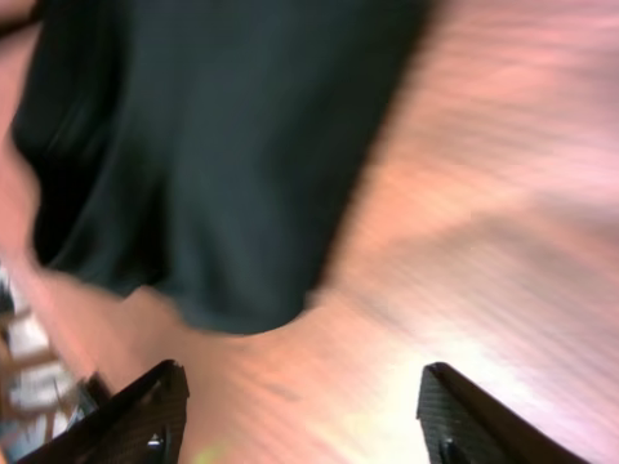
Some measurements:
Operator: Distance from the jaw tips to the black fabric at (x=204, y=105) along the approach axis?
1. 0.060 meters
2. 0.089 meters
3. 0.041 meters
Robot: 2. 0.089 meters
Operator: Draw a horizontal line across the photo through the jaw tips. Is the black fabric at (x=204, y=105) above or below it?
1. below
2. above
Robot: 2. above
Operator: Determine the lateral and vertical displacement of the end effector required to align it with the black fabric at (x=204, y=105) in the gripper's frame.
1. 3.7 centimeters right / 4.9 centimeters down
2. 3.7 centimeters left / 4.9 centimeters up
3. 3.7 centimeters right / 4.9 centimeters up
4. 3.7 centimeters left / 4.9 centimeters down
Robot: 2. 3.7 centimeters left / 4.9 centimeters up
